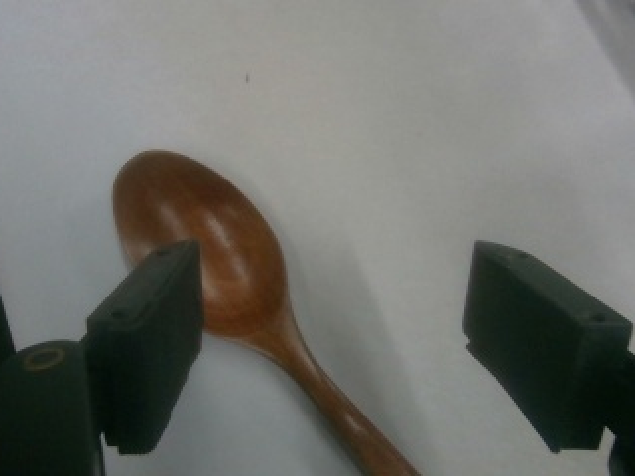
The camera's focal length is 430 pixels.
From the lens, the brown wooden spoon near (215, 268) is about 12.7 centimeters away.
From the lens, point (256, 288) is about 12.9 centimeters away.
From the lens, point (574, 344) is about 6.9 centimeters away.
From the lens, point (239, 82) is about 15.8 centimeters away.
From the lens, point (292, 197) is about 15.2 centimeters away.
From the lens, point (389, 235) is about 15.3 centimeters away.
